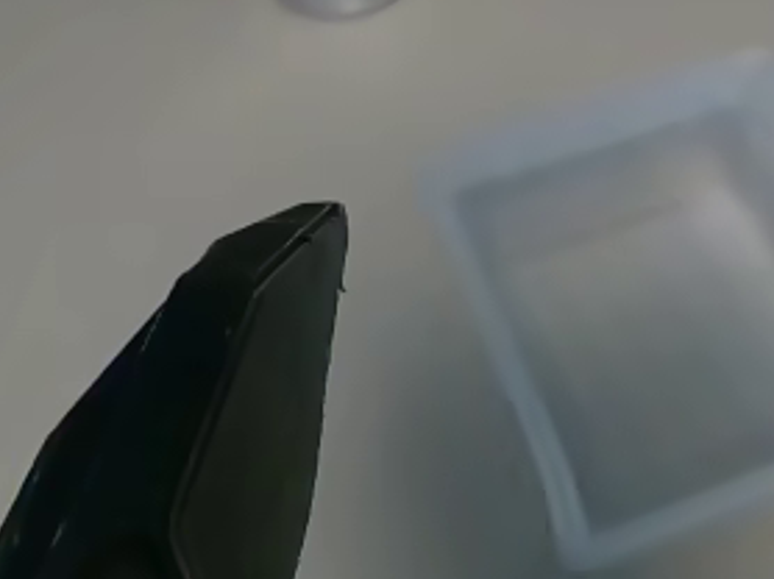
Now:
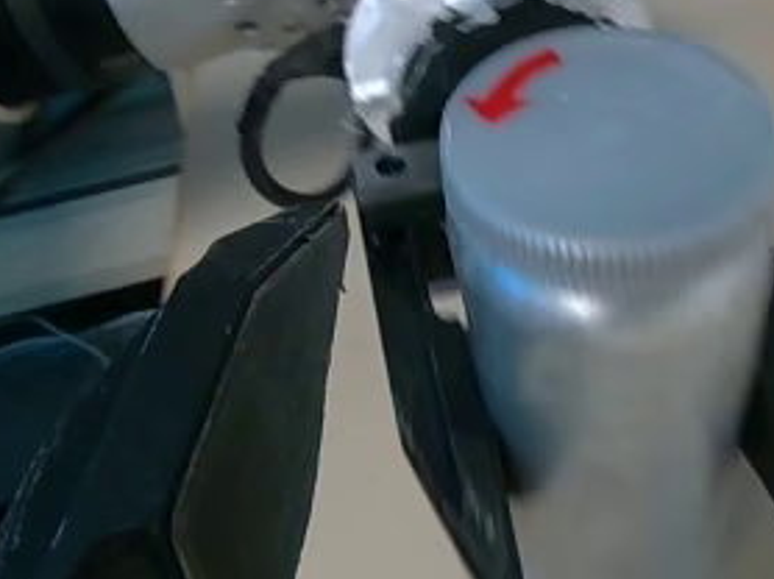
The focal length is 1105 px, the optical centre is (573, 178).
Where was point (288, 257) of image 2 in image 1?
on the gripper
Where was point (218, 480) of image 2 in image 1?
on the gripper
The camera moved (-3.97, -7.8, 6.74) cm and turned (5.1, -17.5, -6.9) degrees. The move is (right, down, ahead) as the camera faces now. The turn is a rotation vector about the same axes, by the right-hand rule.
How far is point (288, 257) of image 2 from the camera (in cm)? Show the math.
Match in image 1: it moves with the camera, so can't triangulate
Depth ≈ 10.5 cm
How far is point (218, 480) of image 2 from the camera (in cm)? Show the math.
Match in image 1: it moves with the camera, so can't triangulate
Depth ≈ 8.1 cm
